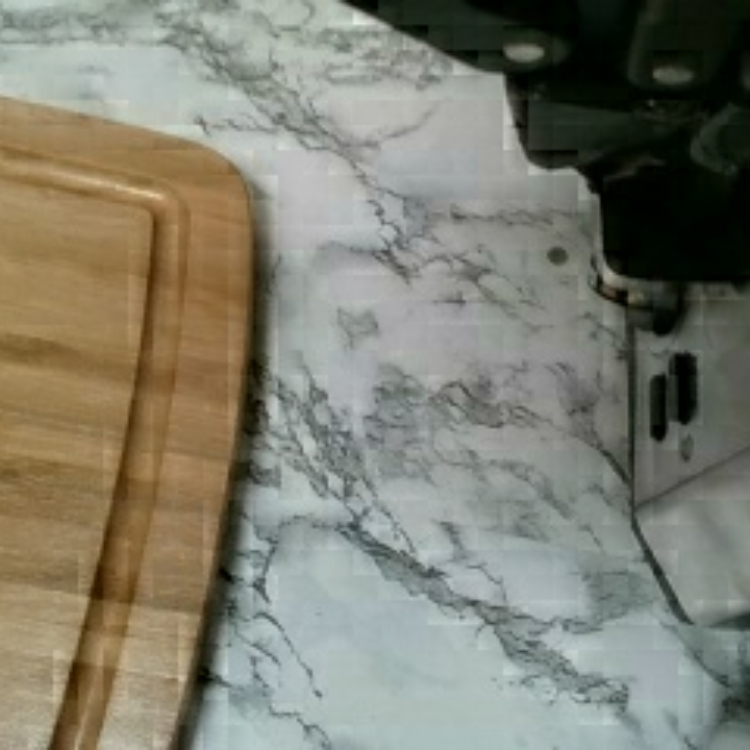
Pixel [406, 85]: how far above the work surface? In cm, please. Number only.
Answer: 0.0
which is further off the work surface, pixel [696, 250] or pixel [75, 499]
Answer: pixel [696, 250]
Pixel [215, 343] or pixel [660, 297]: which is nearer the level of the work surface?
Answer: pixel [215, 343]
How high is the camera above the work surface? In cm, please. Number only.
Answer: 25.7
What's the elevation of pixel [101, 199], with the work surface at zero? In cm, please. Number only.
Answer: 1.9
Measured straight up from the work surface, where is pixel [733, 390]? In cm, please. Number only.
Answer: 8.5
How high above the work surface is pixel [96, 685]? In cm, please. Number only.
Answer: 1.8
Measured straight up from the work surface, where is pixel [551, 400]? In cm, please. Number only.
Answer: 0.0
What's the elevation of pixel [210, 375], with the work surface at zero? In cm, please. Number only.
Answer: 1.8
